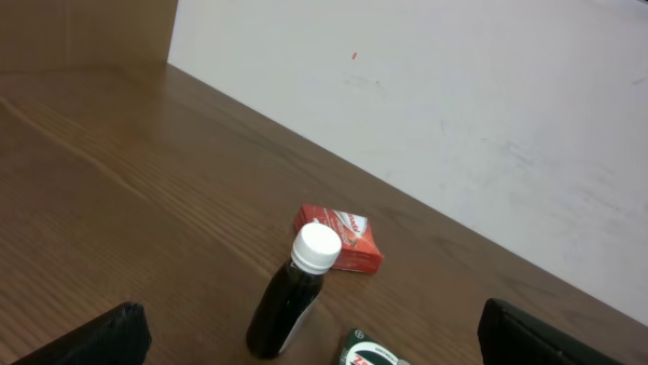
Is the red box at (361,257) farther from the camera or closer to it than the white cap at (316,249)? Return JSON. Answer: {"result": "farther"}
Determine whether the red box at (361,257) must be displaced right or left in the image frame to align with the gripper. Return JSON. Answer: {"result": "left"}
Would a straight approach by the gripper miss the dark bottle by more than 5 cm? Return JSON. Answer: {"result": true}
